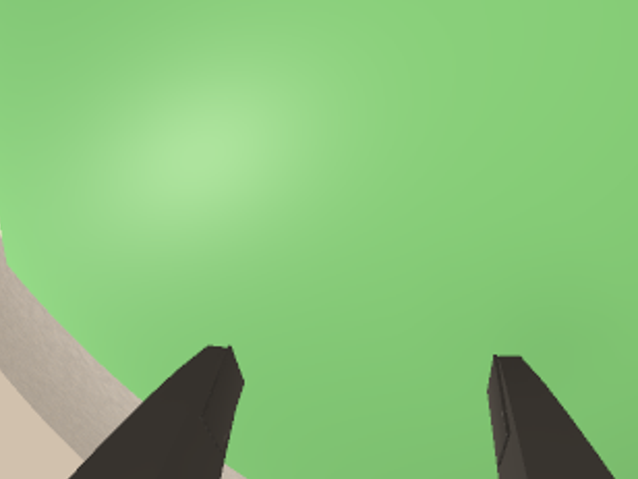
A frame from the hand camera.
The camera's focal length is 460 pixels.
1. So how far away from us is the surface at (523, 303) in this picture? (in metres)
approx. 0.134 m
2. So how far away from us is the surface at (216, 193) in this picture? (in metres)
approx. 0.175 m
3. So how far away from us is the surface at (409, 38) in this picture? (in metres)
approx. 0.114 m
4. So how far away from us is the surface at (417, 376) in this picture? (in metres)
approx. 0.169 m
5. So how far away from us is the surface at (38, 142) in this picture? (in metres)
approx. 0.234 m
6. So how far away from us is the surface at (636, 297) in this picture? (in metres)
approx. 0.114 m
